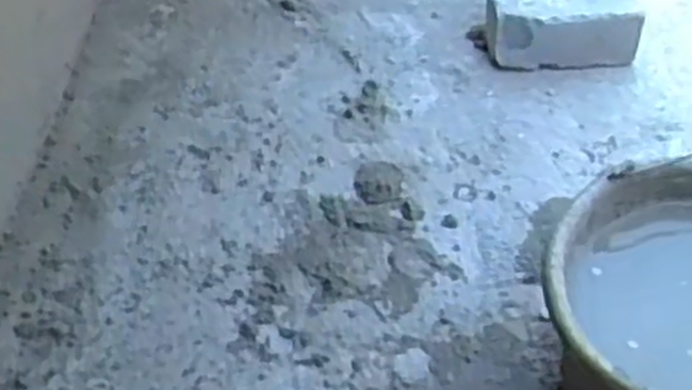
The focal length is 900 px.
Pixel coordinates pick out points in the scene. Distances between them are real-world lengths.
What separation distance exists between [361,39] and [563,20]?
0.24 m

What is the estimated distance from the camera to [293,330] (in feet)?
2.68

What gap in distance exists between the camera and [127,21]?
3.621ft

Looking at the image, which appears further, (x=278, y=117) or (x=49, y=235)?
(x=278, y=117)

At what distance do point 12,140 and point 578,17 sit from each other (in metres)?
0.62

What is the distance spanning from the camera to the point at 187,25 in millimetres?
1115

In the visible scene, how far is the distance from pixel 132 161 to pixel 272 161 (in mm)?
149

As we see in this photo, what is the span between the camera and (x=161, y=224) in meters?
0.90

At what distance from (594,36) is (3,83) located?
639 millimetres

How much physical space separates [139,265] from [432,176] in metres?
0.32

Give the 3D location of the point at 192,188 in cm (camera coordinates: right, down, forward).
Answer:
(-15.9, -0.6, 92.8)

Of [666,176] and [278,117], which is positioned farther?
[278,117]

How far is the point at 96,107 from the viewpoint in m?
1.00

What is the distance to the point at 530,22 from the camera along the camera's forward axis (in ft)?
3.35

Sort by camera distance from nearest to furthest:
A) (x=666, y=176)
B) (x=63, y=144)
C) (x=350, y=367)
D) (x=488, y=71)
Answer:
(x=666, y=176) → (x=350, y=367) → (x=63, y=144) → (x=488, y=71)

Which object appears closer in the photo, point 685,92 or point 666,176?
point 666,176

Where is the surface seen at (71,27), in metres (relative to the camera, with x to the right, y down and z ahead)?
(-0.322, -0.196, 1.050)

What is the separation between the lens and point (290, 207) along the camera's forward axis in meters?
0.92

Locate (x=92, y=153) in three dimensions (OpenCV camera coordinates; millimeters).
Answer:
(-270, -45, 957)

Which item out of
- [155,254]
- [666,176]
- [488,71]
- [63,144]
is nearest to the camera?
[666,176]

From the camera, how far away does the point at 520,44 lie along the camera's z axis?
1.03 meters

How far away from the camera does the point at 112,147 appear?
967 mm

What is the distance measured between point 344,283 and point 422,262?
7.9 centimetres
